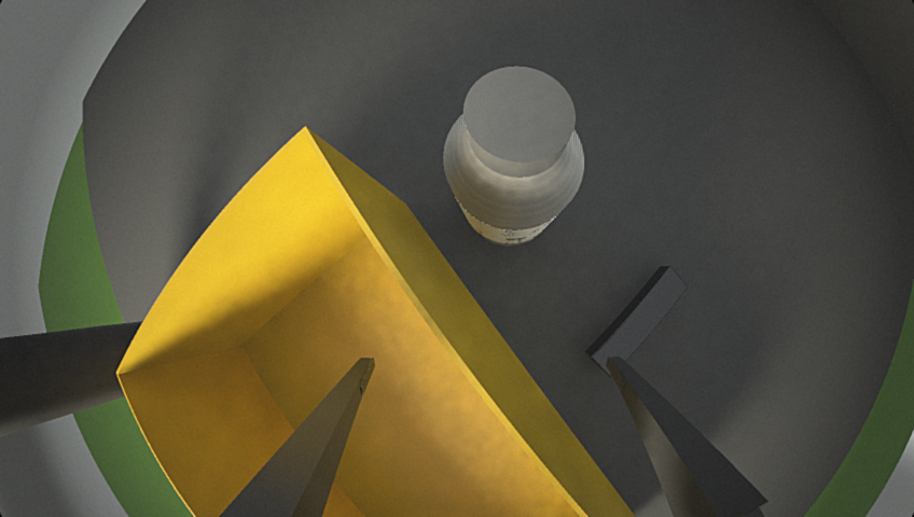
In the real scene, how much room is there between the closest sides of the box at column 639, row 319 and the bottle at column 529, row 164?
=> 69 millimetres.
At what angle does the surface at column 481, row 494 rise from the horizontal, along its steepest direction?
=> 0 deg.
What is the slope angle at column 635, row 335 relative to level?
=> 0 deg.
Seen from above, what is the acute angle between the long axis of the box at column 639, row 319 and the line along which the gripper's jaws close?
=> 46 deg.
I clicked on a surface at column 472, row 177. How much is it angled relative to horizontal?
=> 59 deg.
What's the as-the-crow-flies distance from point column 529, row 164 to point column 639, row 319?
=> 130 millimetres.
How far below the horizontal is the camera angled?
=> 82 deg.
